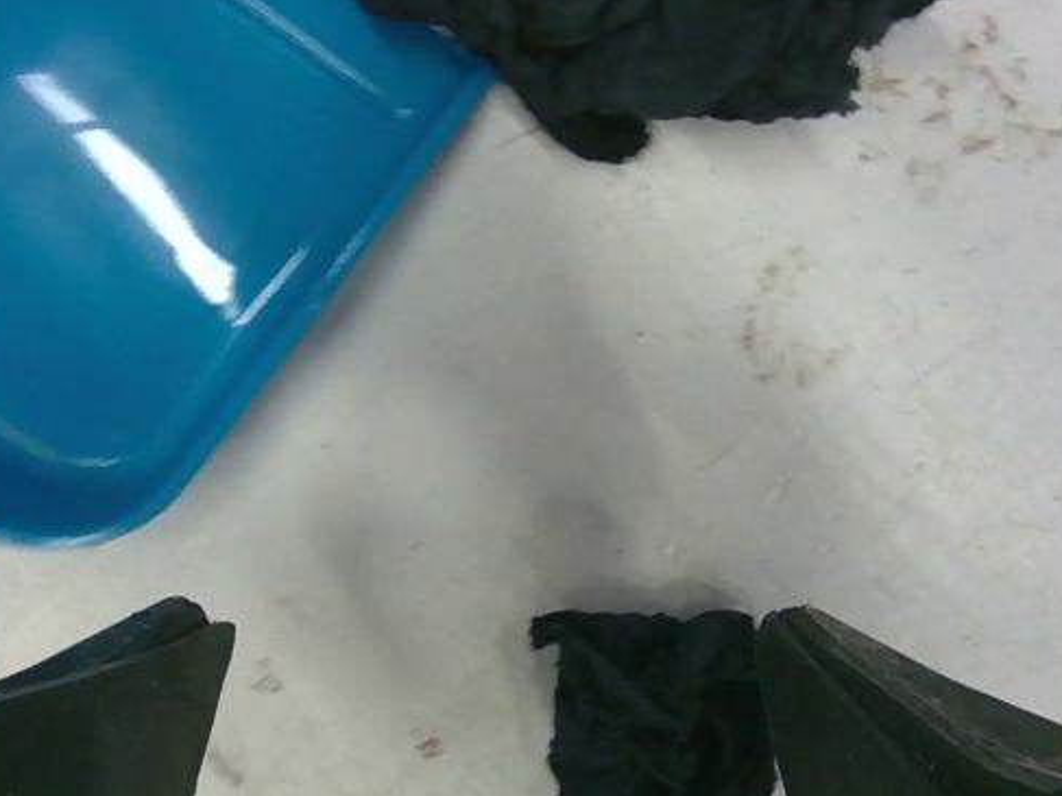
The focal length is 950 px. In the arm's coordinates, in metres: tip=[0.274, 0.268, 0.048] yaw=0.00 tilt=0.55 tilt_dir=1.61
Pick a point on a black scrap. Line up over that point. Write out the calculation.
Black scrap: pixel (664, 777)
Spot straight below the gripper: (493, 533)
Offset right in the image ≈ 0.034 m
Offset up in the image ≈ -0.047 m
Image right, in the arm's axes = (cos(yaw), sin(yaw)) = (cos(0.00), sin(0.00)) = (1.000, 0.000)
Image up, in the arm's axes = (-sin(yaw), cos(yaw)) = (0.000, 1.000)
Move = offset right * image right + offset up * image up = 0.034 * (1.000, 0.000) + (-0.047) * (0.000, 1.000) = (0.034, -0.047) m
Target = tip + move = (0.274, 0.268) + (0.034, -0.047) = (0.308, 0.221) m
Distance to move = sqrt(0.034^2 + (-0.047)^2) = 0.058 m
Lined up to begin with (within 0.02 m)? 0.058 >= 0.02, so no
